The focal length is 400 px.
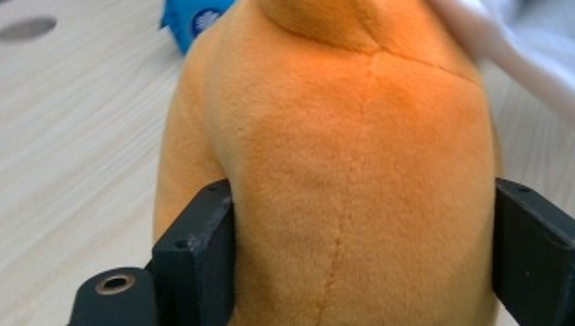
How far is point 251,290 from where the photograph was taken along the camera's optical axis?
7.9cm

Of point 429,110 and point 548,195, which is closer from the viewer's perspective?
point 429,110

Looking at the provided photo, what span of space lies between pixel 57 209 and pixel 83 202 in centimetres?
1.3

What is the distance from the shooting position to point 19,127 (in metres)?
0.285

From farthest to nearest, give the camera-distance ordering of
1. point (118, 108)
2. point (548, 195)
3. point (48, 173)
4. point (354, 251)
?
point (118, 108) → point (48, 173) → point (548, 195) → point (354, 251)

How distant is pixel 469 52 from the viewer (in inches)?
2.97

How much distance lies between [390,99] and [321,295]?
38 millimetres

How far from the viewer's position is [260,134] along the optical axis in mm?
77

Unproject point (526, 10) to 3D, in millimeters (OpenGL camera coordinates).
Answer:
(53, 34, -84)

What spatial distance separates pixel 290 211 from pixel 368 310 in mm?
23

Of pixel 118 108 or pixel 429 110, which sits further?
pixel 118 108

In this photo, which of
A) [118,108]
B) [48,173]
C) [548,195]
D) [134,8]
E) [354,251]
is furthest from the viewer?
[134,8]

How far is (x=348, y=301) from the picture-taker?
0.071m

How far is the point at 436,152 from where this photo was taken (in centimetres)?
7.2

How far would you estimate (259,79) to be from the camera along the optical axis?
3.15 inches

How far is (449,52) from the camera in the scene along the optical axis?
7.4cm

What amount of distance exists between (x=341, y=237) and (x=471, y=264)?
0.028m

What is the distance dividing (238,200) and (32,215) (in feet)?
0.636

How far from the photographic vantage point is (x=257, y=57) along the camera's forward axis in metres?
0.082

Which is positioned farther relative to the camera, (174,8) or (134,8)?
(134,8)

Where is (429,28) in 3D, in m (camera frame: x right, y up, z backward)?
(0.027, 0.026, -0.074)

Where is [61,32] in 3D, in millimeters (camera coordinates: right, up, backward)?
(-203, 118, -384)

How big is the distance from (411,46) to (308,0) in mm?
21
